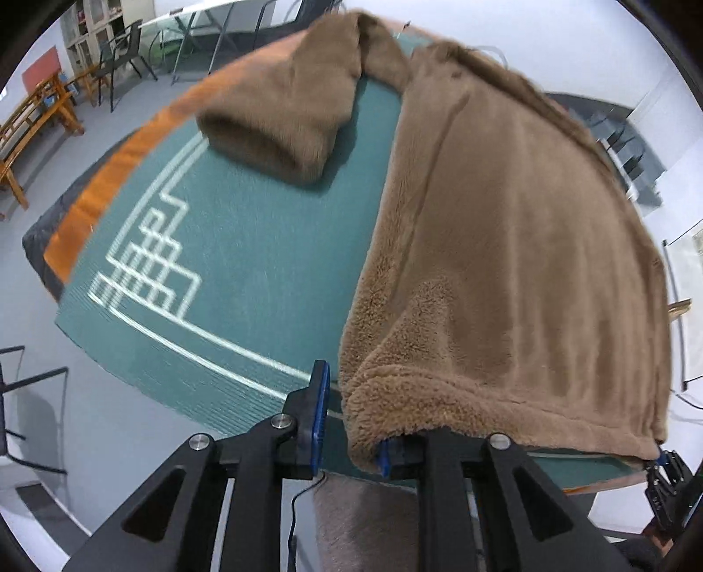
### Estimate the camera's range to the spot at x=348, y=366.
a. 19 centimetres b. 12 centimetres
b

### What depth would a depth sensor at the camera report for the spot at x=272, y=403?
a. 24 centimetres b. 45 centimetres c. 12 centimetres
c

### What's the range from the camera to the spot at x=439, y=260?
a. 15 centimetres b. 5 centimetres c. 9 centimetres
a

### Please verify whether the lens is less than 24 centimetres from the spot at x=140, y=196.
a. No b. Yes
b

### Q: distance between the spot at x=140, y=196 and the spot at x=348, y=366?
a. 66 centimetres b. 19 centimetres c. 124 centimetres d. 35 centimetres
b

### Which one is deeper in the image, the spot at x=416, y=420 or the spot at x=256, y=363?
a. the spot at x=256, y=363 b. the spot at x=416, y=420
a

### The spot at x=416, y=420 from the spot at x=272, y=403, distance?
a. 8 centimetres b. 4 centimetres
a

